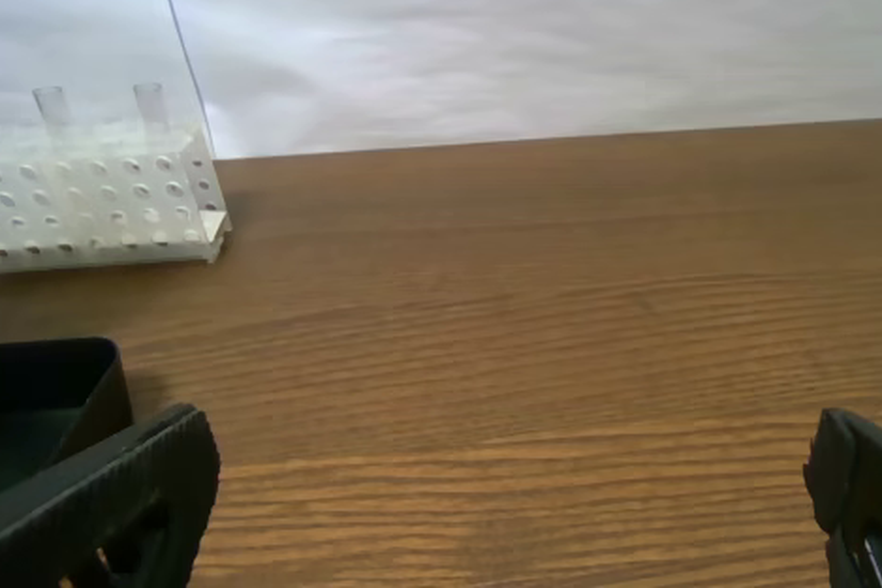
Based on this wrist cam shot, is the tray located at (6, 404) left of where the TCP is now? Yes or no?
yes

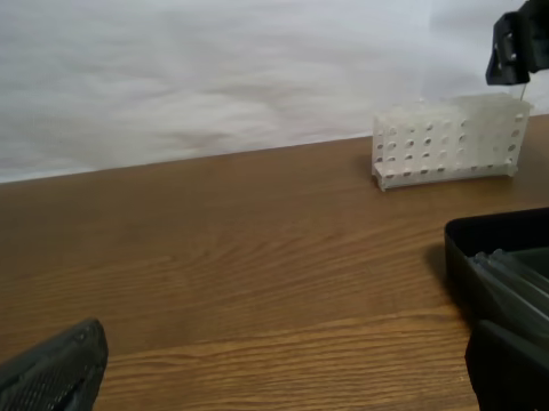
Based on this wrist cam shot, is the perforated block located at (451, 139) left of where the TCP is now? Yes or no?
no

